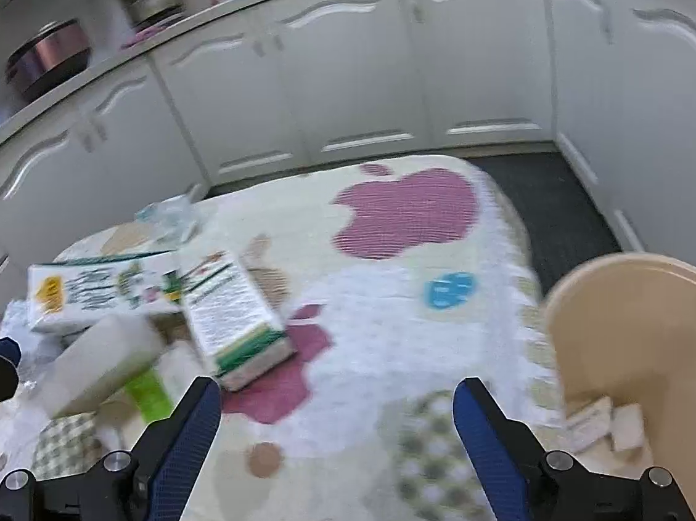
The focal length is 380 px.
Guess how far the patterned tablecloth at (390, 292) is from the lens. (Unit: centimetres)
Close to 24.9 cm.

What's the camera's distance to the smaller printed carton at (236, 323) (centimetres)?
Roughly 22.7 cm.

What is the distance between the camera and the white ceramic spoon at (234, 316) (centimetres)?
I can't spot any white ceramic spoon.

